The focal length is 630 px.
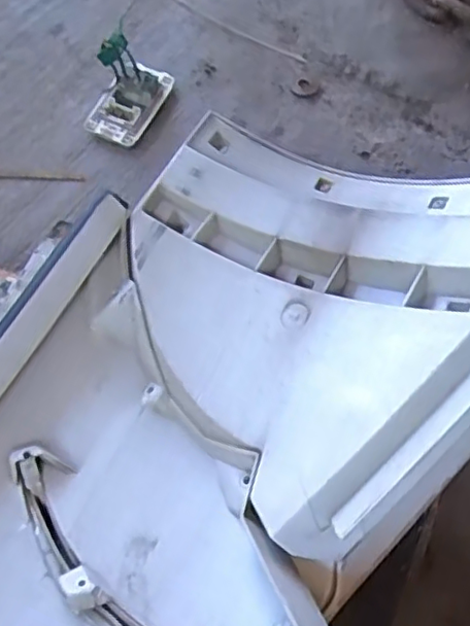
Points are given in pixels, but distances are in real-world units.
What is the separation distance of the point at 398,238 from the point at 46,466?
0.952 ft

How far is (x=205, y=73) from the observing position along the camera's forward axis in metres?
0.74

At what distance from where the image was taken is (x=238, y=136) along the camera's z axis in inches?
21.99

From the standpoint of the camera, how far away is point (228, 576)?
39.4cm

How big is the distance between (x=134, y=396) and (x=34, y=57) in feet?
1.60

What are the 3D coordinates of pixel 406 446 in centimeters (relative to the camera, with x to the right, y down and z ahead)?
(10.3, 8.0, 37.9)

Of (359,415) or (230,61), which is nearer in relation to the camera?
(359,415)

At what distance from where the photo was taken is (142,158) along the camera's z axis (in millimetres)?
694

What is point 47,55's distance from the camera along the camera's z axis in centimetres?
74.6

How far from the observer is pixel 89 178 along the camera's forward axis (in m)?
0.67

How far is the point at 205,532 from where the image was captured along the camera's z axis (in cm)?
41.2

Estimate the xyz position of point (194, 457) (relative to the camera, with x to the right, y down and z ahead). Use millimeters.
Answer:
(-29, 102, 444)

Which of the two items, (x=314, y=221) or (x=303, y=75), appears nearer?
(x=314, y=221)

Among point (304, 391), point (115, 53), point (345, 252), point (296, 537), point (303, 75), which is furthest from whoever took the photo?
point (303, 75)

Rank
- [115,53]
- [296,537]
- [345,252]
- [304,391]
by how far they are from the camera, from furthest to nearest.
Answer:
1. [115,53]
2. [345,252]
3. [304,391]
4. [296,537]

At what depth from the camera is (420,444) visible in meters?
0.38

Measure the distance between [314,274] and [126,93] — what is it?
1.182ft

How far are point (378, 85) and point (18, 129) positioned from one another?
41.2 cm

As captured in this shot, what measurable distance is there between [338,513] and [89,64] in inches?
23.19

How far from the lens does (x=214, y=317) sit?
0.47 metres

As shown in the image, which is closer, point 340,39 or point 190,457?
point 190,457

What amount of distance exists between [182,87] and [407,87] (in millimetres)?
258

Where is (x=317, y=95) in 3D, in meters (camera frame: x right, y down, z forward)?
(0.096, -0.251, 0.732)
